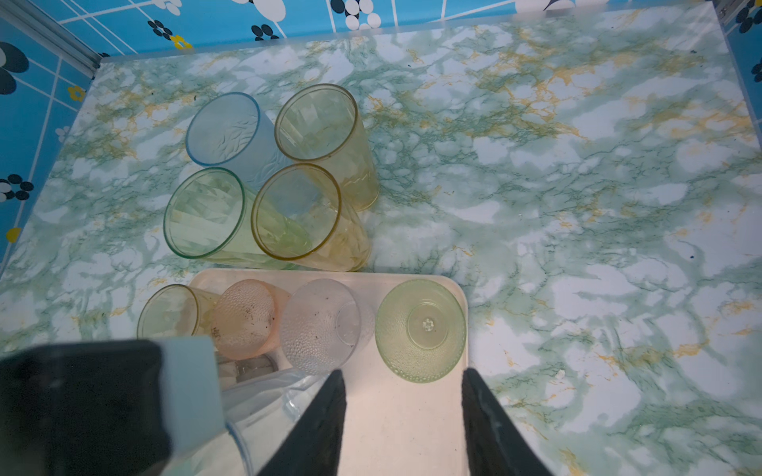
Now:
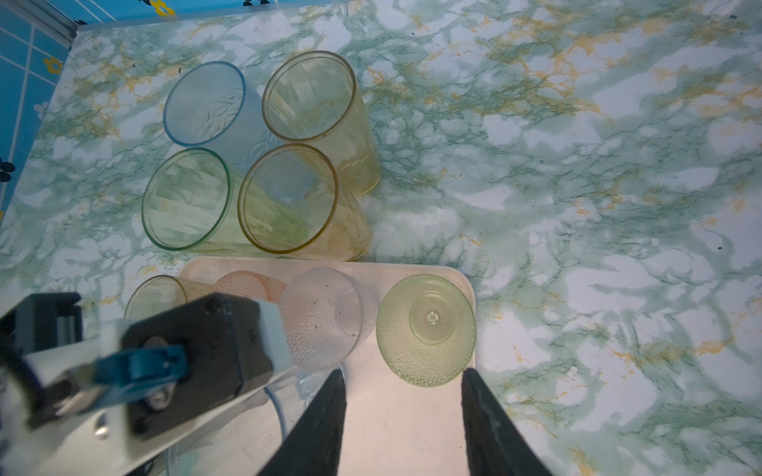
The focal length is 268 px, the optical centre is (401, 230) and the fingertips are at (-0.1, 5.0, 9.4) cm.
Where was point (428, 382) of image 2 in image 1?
[423, 379]
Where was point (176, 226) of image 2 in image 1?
[193, 238]
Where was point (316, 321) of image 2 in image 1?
[316, 333]
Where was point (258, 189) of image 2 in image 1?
[268, 204]
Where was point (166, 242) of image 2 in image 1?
[184, 251]
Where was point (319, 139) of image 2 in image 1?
[325, 159]
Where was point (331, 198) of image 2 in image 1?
[334, 212]
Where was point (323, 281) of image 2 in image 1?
[324, 293]
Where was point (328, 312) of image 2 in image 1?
[328, 324]
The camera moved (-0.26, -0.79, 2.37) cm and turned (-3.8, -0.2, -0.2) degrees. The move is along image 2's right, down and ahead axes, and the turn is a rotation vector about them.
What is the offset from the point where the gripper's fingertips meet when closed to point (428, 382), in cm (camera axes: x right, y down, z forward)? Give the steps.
Match in image 1: (423, 379)
Lens distortion: small
With the camera's turn undone = (423, 379) rotated by (3.8, 0.2, 0.2) degrees = (423, 357)
Parallax in y = 357 - 382 = -25 px
Pixels from centre = 357 - 230 = 127 px
Depth = (focal length * move down - pixels from centre * move ahead) / parallax = (268 * (-0.79) - 127 * 2.37) / (-25) = (-211.72 - 300.99) / (-25) = -512.71 / (-25) = 20.5 cm
Right of the camera ~ 2.0 cm
Down from the camera ~ 11.0 cm
From the fingertips = (right, down, depth) - fingertips = (2.0, 11.0, 20.5) - (-0.1, 5.0, 9.4) = (2.1, 6.0, 11.1) cm
If I closed now, would that point be between the fingertips? no
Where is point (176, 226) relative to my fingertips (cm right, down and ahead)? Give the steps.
Match in image 1: (193, 238)
Lens distortion: small
With the camera's turn undone = (193, 238) rotated by (3.8, 0.2, 0.2) degrees = (194, 219)
Parallax in x = 194 - 176 = 18 px
Pixels from centre = 194 - 401 = -207 px
Depth = (focal length * move right - pixels from centre * move ahead) / parallax = (268 * (-0.26) - (-207) * 2.37) / 18 = (-69.68 - (-490.59)) / 18 = 420.91 / 18 = 23.4 cm
Right of the camera ~ -19.9 cm
Down from the camera ~ -0.3 cm
From the fingertips = (right, down, depth) - fingertips = (-19.9, -0.3, 23.4) - (-0.1, 5.0, 9.4) = (-19.8, -5.3, 14.0) cm
If I closed now, would that point be between the fingertips? no
